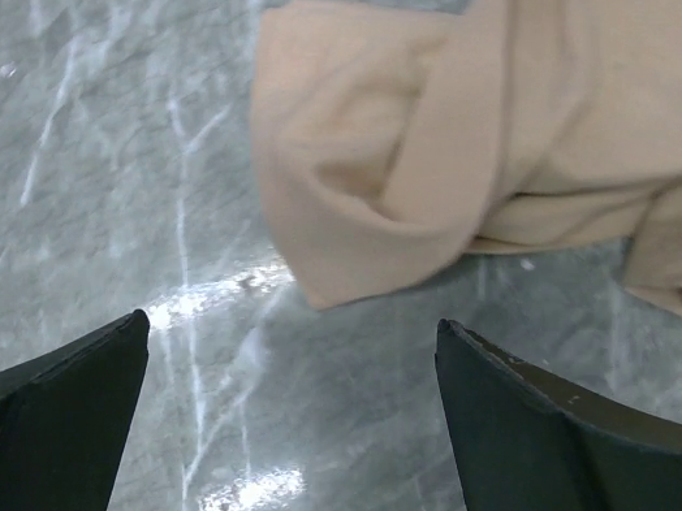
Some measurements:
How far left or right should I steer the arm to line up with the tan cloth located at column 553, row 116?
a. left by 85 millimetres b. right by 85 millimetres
b.
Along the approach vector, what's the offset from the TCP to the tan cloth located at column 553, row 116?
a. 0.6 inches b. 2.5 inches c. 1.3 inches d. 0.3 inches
b.
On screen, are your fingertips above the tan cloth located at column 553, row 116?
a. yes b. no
b.
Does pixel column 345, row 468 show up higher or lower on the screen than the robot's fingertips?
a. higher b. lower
b.
